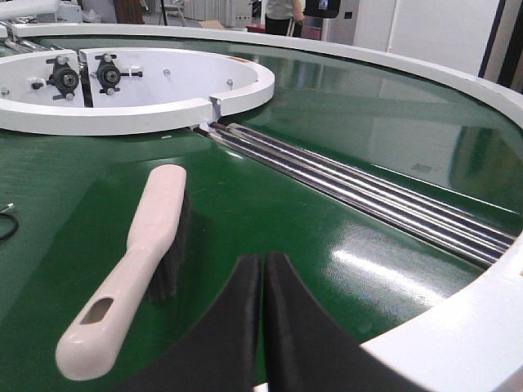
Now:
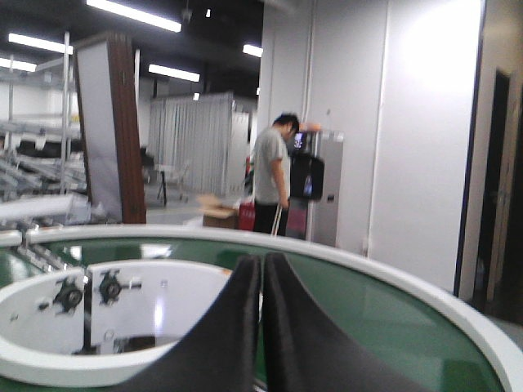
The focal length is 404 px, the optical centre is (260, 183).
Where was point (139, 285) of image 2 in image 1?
[140, 73]
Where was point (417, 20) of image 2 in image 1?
out of view
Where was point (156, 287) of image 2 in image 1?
[159, 77]
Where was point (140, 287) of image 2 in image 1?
[141, 77]
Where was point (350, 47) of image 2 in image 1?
out of view
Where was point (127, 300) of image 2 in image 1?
[129, 90]
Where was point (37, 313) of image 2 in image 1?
[32, 92]
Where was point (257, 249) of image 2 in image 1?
[268, 49]
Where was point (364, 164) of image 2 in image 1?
out of view
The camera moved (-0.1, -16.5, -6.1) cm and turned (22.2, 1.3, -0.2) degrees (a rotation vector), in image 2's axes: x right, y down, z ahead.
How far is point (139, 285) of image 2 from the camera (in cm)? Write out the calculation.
Same point in image 1: (140, 73)
Lens distortion: small
With the camera's turn undone = (140, 73) rotated by (-22.2, -1.3, 0.2) degrees = (134, 232)
Parallax in y = 232 - 285 = -53 px
Pixels from centre = 232 - 183 = 49 px
Depth = (focal length × move down - pixels from centre × move ahead) / parallax = (404 × (-16.5) - 49 × (-6.1)) / (-53) = (-6666 - (-298.9)) / (-53) = -6367.1 / (-53) = 120.1 cm
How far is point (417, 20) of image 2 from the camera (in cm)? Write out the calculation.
Same point in image 1: out of view, so can't triangulate
Depth ≈ 340.2 cm
